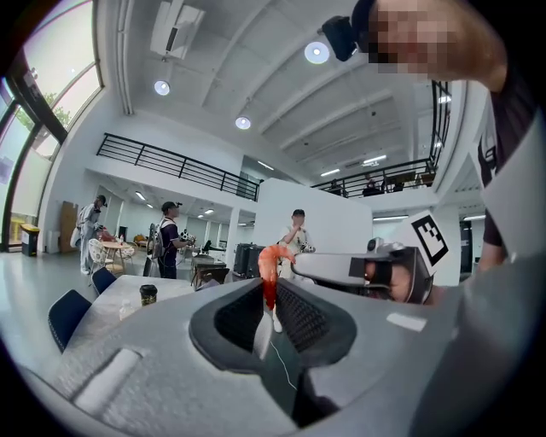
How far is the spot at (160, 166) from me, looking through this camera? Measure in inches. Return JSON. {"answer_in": 125}
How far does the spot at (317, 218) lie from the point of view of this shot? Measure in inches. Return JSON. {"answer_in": 117}
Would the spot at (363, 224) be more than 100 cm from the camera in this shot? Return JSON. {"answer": true}
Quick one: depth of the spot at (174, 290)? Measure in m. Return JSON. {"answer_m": 0.79}
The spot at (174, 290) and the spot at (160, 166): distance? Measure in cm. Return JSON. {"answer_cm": 424}
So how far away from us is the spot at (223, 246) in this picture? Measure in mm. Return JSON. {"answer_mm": 9245}
